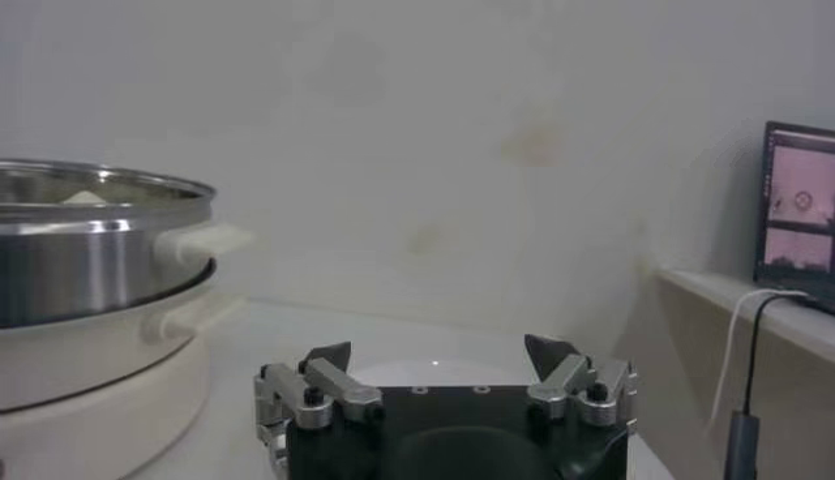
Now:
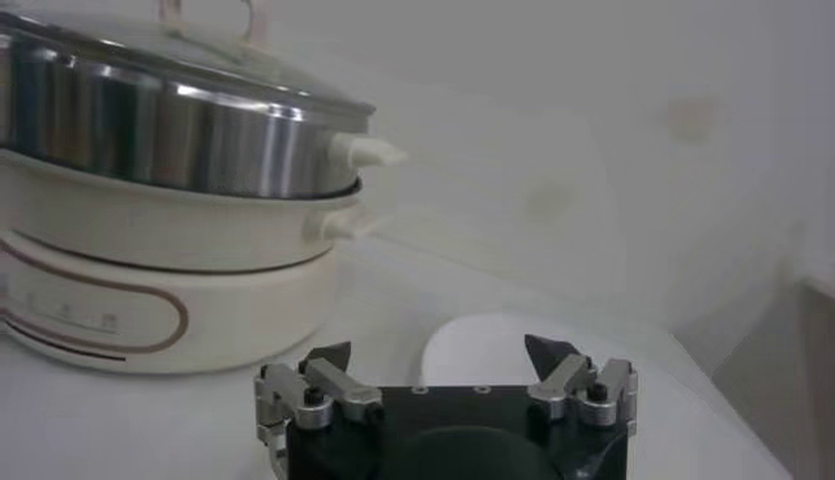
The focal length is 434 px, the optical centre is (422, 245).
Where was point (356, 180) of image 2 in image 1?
[210, 263]
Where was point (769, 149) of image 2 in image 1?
[605, 167]
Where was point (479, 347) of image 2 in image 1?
hidden
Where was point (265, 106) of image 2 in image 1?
[83, 225]
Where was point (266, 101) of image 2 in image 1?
[84, 220]
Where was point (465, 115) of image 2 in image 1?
[338, 172]
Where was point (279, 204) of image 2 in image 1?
[120, 314]
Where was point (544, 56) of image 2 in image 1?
[401, 110]
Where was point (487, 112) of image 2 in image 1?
[359, 167]
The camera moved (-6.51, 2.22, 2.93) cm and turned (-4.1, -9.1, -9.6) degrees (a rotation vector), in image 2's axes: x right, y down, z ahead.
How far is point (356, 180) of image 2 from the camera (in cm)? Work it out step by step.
Match in image 1: (210, 263)
Lens distortion: small
Corrected for the turn = (210, 263) rotated by (4.1, 9.1, 9.6) degrees = (292, 204)
Shift in x = 292 − 356 = -64 px
Pixels from centre = 292 − 422 = -130 px
Depth = (focal length × move right − pixels from centre × move ahead) ÷ shift = (434 × (-6.51) − (-130) × 2.93) ÷ (-64) = (-2825.34 − (-380.9)) ÷ (-64) = -2444.44 ÷ (-64) = 38.2 cm
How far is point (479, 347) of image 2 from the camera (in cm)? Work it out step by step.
Match in image 1: hidden, so can't triangulate
Estimated depth ≈ 45.9 cm
